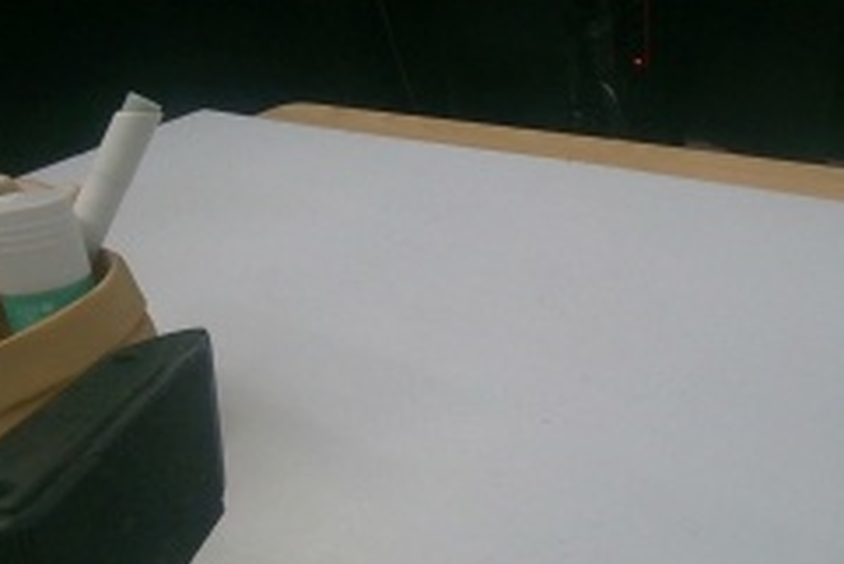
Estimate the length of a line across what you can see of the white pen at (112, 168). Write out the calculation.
Real size ~ 4.5 cm
Edge pixels: (84, 230), (144, 100)
Size in the image = sqrt((144 - 84)**2 + (230 - 100)**2) = 143 px
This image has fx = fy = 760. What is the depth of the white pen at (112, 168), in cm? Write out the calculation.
Distance = focal length * real size / size in the image = 760 * 4.5 / 143 = 23.9 cm
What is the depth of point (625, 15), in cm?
209.6
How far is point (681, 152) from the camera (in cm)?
53.7
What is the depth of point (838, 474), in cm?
23.2
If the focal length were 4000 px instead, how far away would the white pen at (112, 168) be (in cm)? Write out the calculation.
Distance = focal length * real size / size in the image = 4000 * 4.5 / 143 = 125.9 cm
